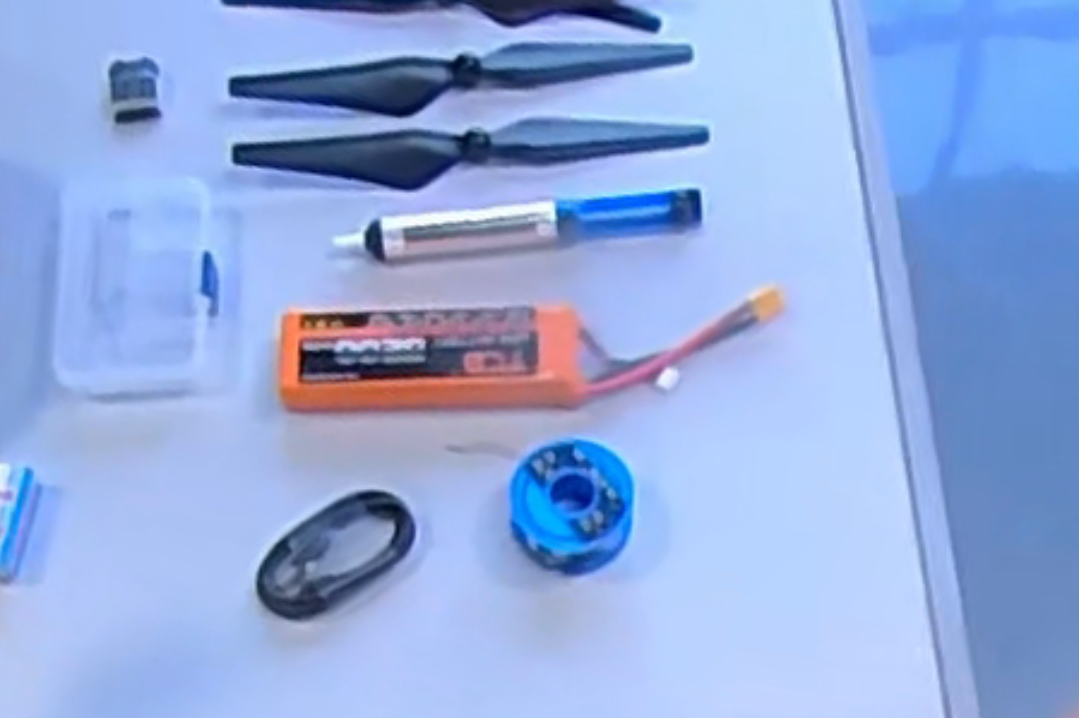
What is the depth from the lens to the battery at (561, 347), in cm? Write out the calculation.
Edge pixels: (278, 344), (775, 319)
Physical size across the line of sight ~ 23.4 cm
Size in the image = sqrt((775 - 278)**2 + (344 - 319)**2) = 498 px
Focal length ~ 1580 px
Distance = focal length * physical size / size in the image = 1580 * 23.4 / 498 = 74.2 cm
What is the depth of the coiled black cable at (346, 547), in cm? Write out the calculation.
Edge pixels: (259, 601), (408, 505)
Physical size across the line of sight ~ 8.0 cm
Size in the image = sqrt((408 - 259)**2 + (601 - 505)**2) = 177 px
Distance = focal length * physical size / size in the image = 1580 * 8.0 / 177 = 71.4 cm
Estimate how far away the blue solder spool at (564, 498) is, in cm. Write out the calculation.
Edge pixels: (570, 439), (570, 575)
Physical size across the line of sight ~ 6.2 cm
Size in the image = 575 - 439 = 136 px
Distance = focal length * physical size / size in the image = 1580 * 6.2 / 136 = 72.0 cm
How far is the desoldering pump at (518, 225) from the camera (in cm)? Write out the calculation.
Edge pixels: (335, 247), (703, 209)
Physical size across the line of sight ~ 18.3 cm
Size in the image = sqrt((703 - 335)**2 + (247 - 209)**2) = 370 px
Distance = focal length * physical size / size in the image = 1580 * 18.3 / 370 = 78.1 cm
